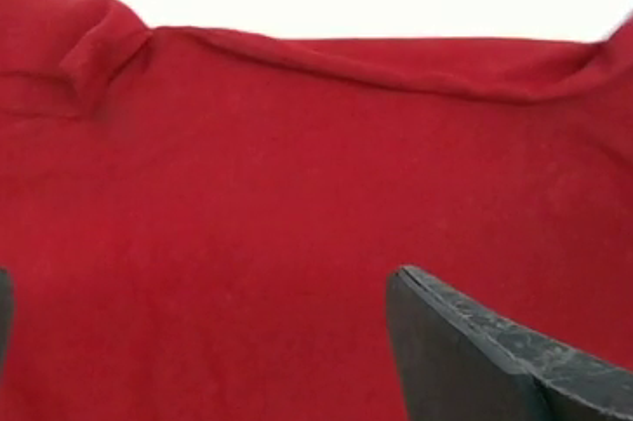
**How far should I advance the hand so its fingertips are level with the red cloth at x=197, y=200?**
0.130 m

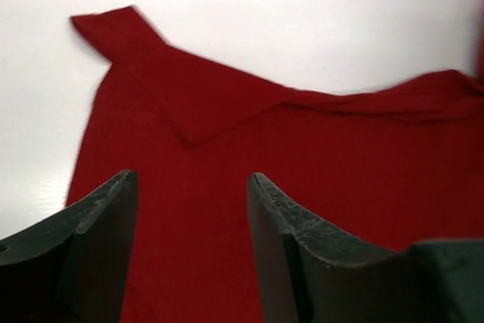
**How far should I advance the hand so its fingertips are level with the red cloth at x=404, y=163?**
0.127 m

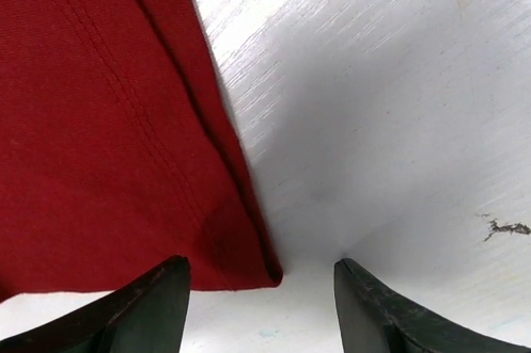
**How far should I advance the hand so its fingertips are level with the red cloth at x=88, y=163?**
0.026 m

